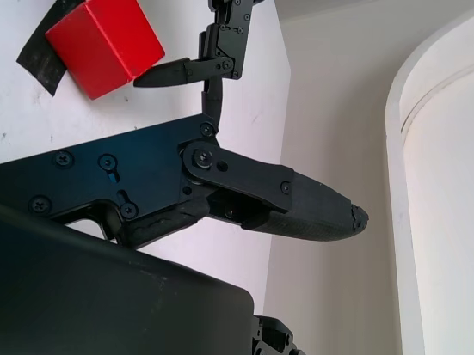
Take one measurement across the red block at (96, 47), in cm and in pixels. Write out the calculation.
Physical size ~ 6.3 cm
Edge pixels: (67, 66), (145, 17)
Size in the image = sqrt((145 - 67)**2 + (66 - 17)**2) = 92 px
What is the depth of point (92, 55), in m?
0.21
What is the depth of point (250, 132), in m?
0.59
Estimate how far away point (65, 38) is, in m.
0.21
